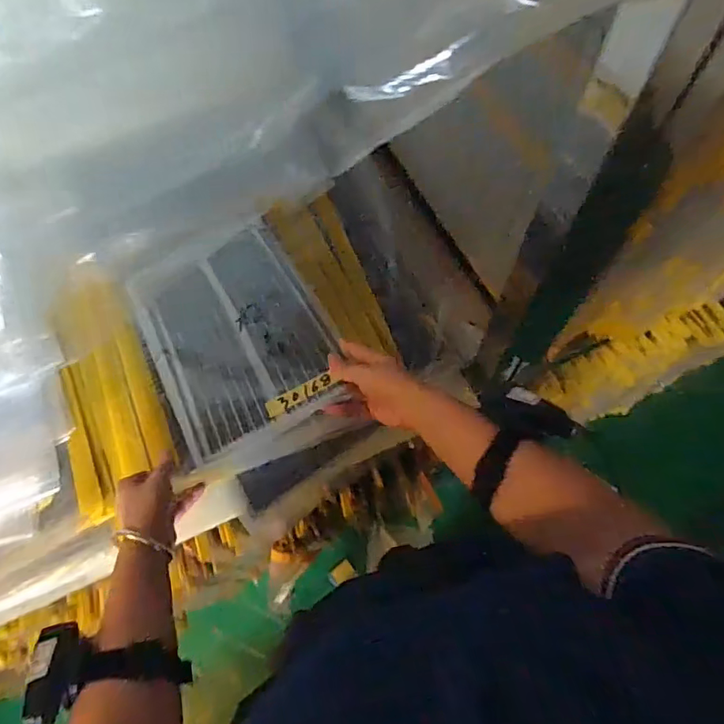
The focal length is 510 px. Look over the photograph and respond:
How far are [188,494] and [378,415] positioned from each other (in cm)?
23.4

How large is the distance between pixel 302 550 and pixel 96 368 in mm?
465

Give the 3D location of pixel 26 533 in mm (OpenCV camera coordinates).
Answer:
(-404, 206, 612)

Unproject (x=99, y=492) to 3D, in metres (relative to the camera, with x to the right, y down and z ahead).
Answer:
(-0.324, 0.159, 0.625)

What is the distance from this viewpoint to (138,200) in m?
0.78

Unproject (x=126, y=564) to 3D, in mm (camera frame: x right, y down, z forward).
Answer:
(-211, 181, 459)

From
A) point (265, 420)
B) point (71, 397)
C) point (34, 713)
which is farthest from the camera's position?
point (71, 397)

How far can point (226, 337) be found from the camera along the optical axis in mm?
627

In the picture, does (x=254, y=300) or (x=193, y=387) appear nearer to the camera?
(x=193, y=387)

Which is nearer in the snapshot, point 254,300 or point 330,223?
point 254,300

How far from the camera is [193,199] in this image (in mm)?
803

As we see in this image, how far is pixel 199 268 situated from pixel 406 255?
309mm

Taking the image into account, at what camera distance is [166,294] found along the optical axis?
671 millimetres

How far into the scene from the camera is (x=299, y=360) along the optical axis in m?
0.59

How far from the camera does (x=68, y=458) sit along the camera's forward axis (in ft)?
2.12

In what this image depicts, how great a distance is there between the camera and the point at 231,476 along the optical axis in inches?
24.83

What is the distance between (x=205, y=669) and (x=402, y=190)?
3.350 ft

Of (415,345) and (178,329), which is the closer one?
(178,329)

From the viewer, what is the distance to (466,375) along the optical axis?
0.70 m

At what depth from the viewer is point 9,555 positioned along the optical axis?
0.60 m

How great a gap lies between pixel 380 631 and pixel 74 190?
28.67 inches

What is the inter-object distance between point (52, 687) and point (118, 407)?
361 millimetres

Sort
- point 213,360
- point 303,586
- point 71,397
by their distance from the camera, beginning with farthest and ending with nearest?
point 303,586
point 71,397
point 213,360
